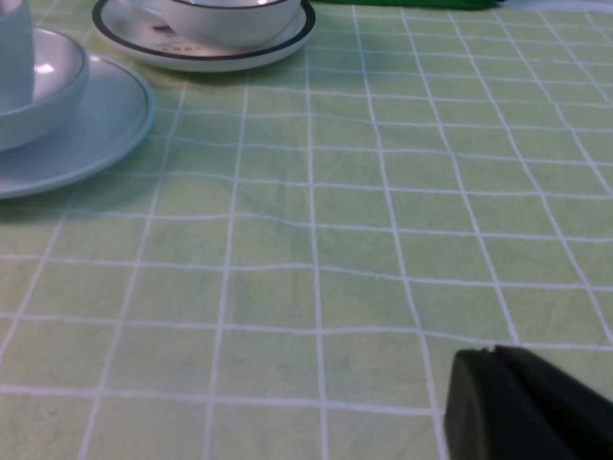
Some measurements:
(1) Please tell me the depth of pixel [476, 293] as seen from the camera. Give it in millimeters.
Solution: ~310mm
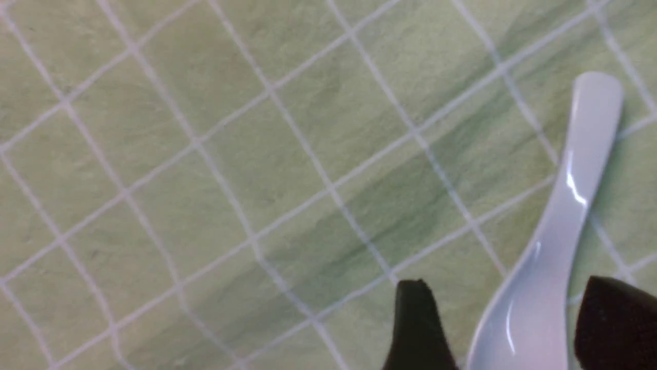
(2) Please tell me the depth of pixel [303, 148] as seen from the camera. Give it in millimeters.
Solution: ~198mm
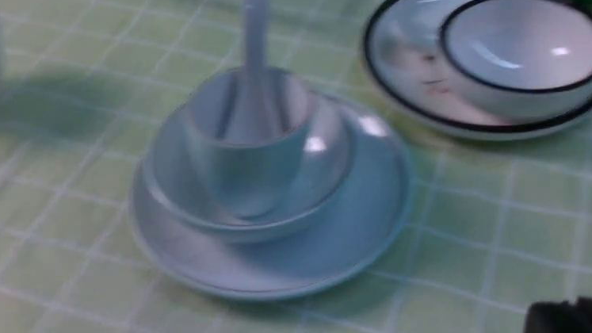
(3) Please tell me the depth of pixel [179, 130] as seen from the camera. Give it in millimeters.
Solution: ~459mm
